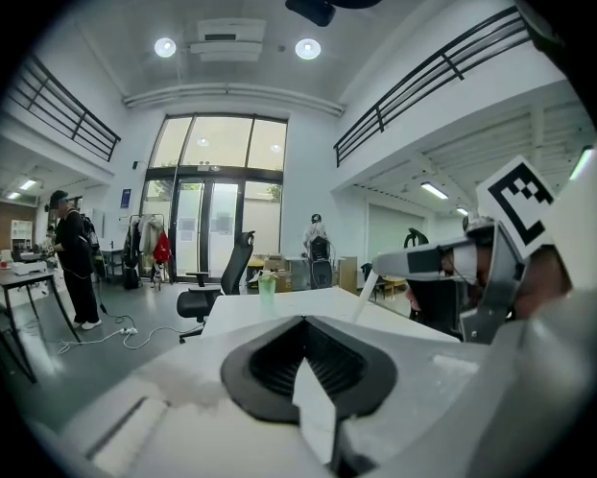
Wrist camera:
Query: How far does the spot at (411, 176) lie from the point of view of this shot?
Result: Around 252.4 cm.
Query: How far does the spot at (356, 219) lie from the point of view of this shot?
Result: Around 367.0 cm.
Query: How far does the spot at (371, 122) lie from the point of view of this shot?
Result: Around 222.5 cm.
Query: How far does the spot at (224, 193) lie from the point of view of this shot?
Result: Around 309.3 cm.
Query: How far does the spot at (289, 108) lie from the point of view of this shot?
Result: Around 315.2 cm.
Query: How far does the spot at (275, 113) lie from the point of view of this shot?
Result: Around 321.9 cm.
